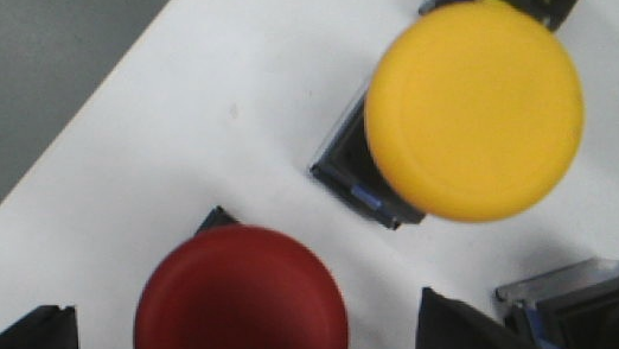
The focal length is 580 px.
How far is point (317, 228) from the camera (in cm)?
17.8
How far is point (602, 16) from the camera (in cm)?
18.0
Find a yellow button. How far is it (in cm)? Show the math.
Pixel: (473, 114)
Edges: (397, 191), (553, 35)
Apparent size = √((553 - 397)² + (191 - 35)²) = 221 px
Actual size ≈ 3.9 cm
Depth = focal length · actual size / apparent size = 580 · 3.9 / 221 = 10.2 cm
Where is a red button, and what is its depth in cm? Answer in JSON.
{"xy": [241, 324], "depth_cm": 10.2}
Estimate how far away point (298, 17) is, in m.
0.178
